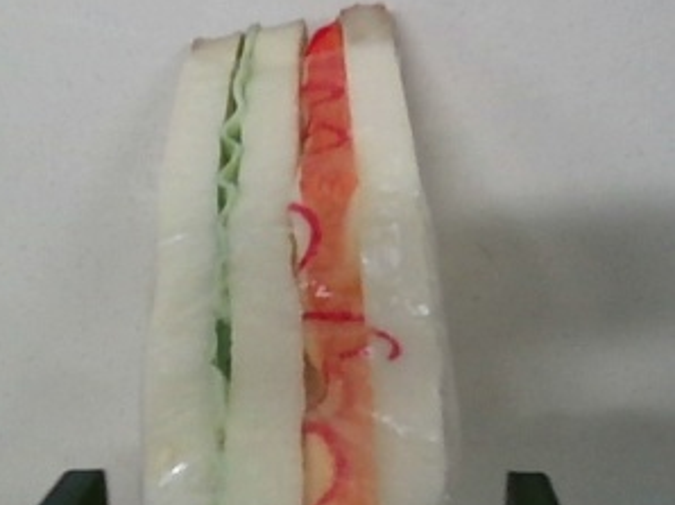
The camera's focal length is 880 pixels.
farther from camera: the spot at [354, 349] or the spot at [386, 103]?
The spot at [386, 103]
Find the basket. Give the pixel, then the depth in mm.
Can't see any basket
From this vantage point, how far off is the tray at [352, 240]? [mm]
Tray not found
